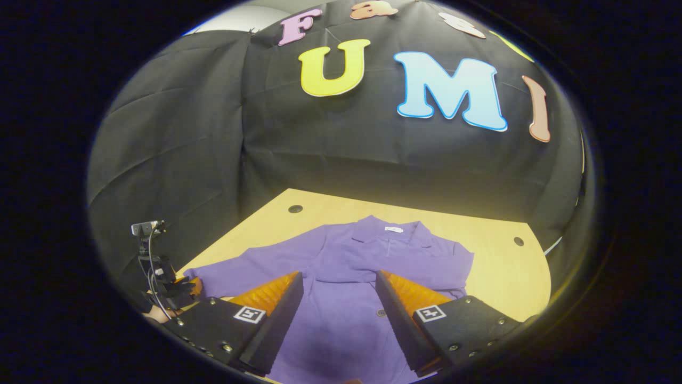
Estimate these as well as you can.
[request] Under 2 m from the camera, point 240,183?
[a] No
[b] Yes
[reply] b
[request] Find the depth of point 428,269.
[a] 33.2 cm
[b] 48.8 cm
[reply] a
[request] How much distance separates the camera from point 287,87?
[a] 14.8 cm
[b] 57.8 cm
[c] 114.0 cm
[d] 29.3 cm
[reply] b
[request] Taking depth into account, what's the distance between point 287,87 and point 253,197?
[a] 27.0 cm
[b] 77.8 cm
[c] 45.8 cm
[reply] b
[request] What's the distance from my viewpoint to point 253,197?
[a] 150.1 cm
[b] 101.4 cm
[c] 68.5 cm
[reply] b
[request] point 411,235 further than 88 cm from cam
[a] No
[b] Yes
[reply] a
